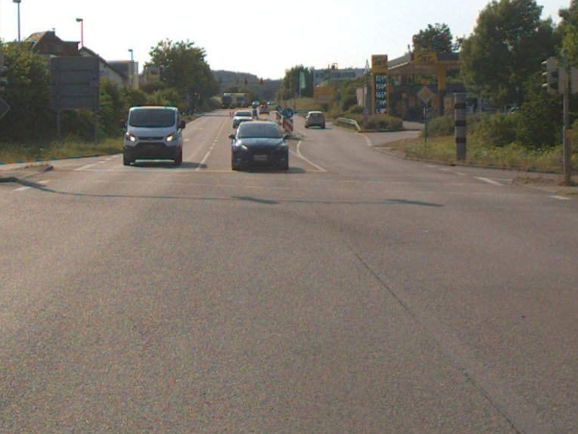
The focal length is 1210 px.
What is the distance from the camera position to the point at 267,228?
1828 centimetres

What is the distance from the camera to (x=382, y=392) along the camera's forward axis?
7.08m

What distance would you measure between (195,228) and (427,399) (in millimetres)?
11324

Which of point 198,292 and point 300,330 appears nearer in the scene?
point 300,330

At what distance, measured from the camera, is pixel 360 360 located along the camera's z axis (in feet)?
26.7

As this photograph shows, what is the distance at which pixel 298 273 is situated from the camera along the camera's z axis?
12.9m

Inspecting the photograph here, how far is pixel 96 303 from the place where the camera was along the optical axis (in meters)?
10.4

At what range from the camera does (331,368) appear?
25.6 ft

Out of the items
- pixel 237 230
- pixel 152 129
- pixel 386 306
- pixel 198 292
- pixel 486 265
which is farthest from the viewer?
pixel 152 129

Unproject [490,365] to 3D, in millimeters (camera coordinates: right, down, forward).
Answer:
(1301, 915, 7986)

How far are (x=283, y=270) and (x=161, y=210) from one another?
348 inches

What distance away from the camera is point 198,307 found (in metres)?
10.4

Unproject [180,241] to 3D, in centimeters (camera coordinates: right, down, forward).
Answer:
(-144, 30, 1619)

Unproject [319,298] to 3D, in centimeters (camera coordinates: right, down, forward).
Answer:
(27, 69, 1102)

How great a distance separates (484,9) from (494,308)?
6368cm

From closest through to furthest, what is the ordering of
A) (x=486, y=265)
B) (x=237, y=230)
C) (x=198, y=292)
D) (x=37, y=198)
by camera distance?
(x=198, y=292) → (x=486, y=265) → (x=237, y=230) → (x=37, y=198)

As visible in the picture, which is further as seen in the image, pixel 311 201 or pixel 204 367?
pixel 311 201

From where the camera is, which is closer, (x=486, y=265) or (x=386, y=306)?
(x=386, y=306)

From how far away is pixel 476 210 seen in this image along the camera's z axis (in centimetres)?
2189

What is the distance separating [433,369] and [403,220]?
1203cm

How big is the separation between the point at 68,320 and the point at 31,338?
737mm

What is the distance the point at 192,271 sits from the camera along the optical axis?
12820mm

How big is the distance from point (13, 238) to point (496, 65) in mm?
58163
